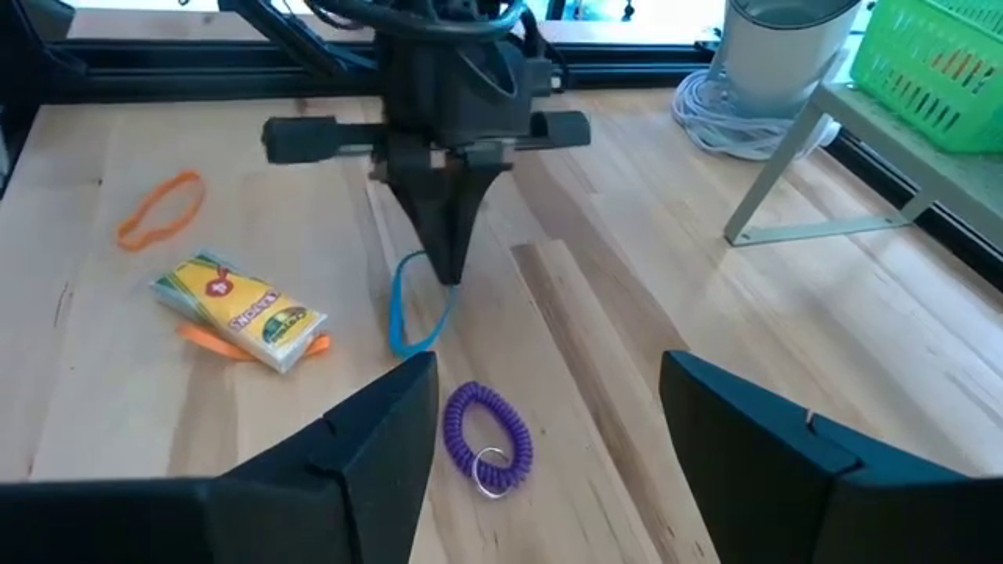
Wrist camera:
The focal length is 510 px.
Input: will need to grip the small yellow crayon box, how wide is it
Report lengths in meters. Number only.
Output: 0.040
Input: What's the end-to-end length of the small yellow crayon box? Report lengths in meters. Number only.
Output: 0.098
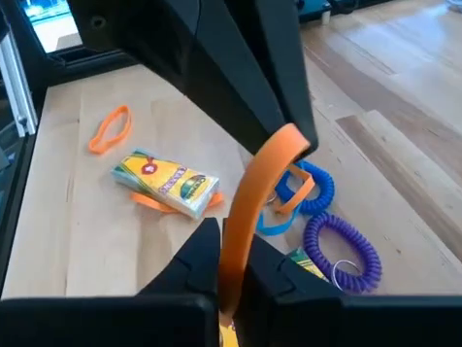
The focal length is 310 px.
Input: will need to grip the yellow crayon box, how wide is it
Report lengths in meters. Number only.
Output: 0.039
